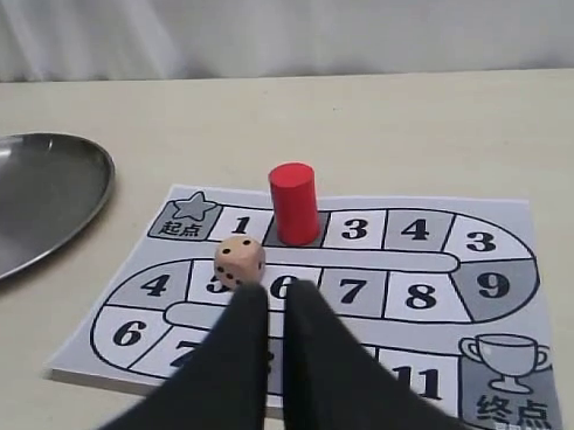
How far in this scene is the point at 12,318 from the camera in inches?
16.12

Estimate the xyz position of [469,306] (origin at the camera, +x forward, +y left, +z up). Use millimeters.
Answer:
(374, -114, -57)

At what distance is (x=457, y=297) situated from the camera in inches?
15.00

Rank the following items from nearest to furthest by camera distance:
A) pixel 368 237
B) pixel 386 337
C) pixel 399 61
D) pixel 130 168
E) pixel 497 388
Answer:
pixel 497 388 < pixel 386 337 < pixel 368 237 < pixel 130 168 < pixel 399 61

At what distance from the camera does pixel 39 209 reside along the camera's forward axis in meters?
0.514

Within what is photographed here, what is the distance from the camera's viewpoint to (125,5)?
0.707 meters

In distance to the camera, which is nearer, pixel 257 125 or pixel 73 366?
pixel 73 366

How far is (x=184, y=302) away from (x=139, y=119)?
1.055 feet

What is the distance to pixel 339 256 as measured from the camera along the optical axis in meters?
0.427

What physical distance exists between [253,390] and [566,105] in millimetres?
583

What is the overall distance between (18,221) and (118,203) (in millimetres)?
88

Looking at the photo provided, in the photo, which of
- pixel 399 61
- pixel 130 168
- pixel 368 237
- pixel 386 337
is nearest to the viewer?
pixel 386 337

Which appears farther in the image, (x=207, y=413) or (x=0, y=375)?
(x=0, y=375)

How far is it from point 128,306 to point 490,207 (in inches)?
11.06

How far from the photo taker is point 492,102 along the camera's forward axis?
0.597 metres

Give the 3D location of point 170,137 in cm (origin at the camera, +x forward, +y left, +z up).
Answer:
(61.2, 12.6, 8.4)

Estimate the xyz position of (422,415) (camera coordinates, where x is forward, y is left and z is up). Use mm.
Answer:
(70, -16, -24)

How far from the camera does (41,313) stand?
1.345 feet

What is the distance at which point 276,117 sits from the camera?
24.54 inches

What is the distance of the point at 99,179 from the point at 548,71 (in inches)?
19.21

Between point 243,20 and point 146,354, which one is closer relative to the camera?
point 146,354

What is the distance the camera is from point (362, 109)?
24.26 inches

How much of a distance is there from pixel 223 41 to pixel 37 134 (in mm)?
251
